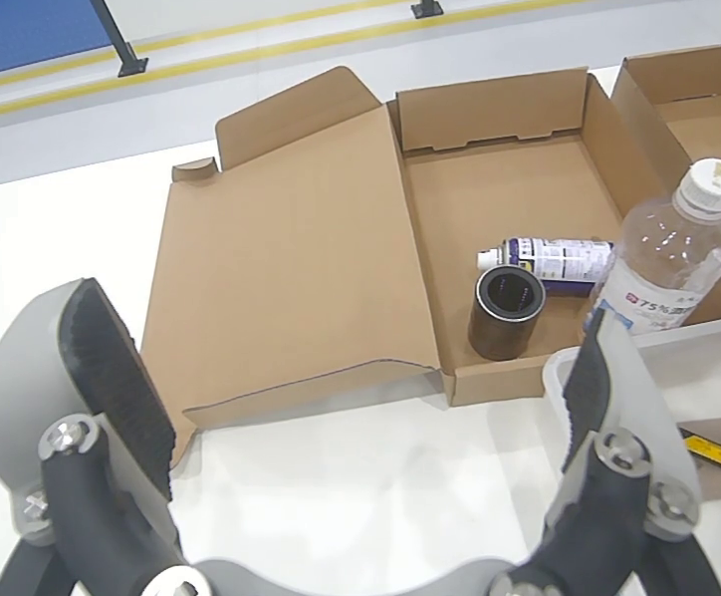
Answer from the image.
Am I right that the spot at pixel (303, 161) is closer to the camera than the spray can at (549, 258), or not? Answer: no
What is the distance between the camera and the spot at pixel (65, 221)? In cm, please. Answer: 55.5 centimetres
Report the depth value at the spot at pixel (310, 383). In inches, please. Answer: 12.8 inches
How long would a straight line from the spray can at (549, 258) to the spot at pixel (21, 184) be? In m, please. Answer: 0.643 metres
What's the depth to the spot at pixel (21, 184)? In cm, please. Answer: 59.9 centimetres
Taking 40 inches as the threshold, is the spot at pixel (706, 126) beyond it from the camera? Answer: no
